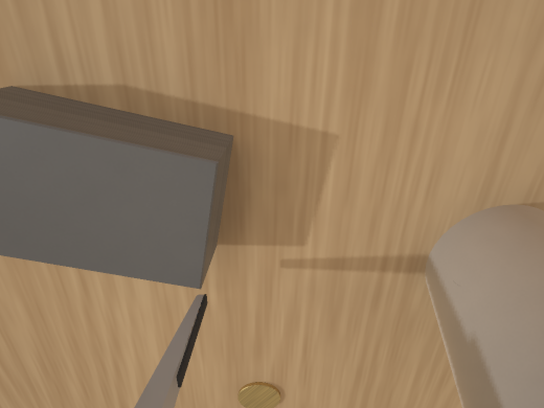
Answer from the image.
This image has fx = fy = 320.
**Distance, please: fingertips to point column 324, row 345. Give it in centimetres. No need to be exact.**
5 centimetres.

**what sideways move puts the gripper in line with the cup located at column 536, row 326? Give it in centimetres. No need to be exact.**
4 centimetres to the right, approximately.

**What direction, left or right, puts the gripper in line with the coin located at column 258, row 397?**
From what I can see, left.

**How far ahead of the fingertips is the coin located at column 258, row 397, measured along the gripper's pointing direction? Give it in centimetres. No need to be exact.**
It's 2 centimetres.

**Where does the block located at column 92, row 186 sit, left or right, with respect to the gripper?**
Going by the photo, left.

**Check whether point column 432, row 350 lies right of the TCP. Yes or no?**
yes

